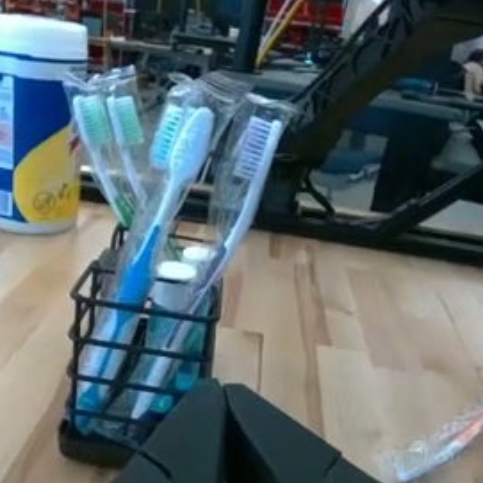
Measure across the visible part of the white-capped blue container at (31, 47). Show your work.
Physical span ≈ 23.1 cm
Edge pixels: (32, 16), (32, 232)
Span in pixels = 232 - 16 = 216 px
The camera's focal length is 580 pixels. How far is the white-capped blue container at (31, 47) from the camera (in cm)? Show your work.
Distance from the camera = focal length × physical span / span in pixels = 580 × 23.1 / 216 = 62.0 cm
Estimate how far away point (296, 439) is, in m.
0.080
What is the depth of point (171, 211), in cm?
29.0
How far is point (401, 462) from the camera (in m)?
0.399
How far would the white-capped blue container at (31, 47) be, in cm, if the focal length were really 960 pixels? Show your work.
Distance from the camera = focal length × physical span / span in pixels = 960 × 23.1 / 216 = 102.7 cm
